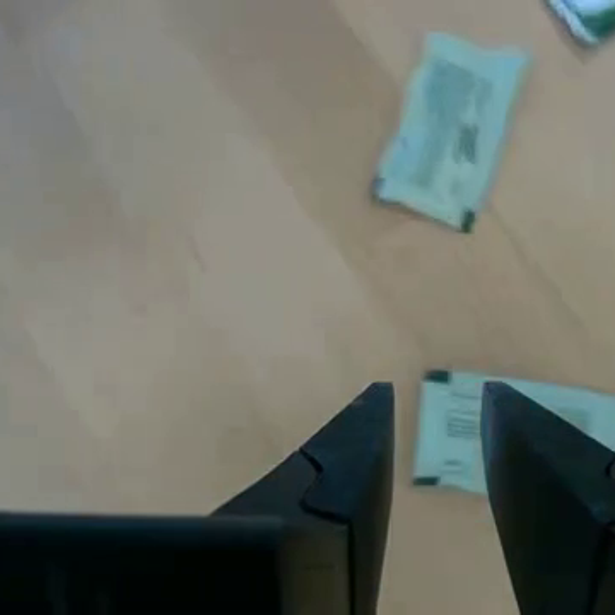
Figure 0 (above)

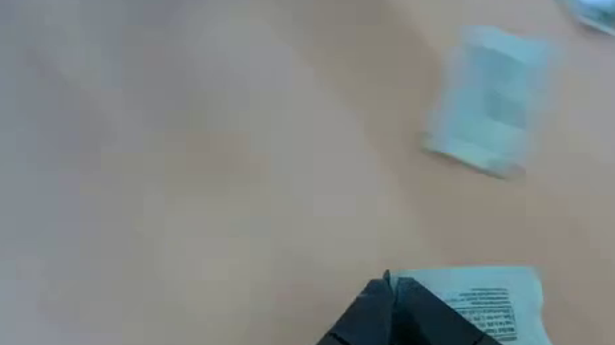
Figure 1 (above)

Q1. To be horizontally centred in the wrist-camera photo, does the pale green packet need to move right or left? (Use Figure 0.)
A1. left

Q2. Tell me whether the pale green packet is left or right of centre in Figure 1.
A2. right

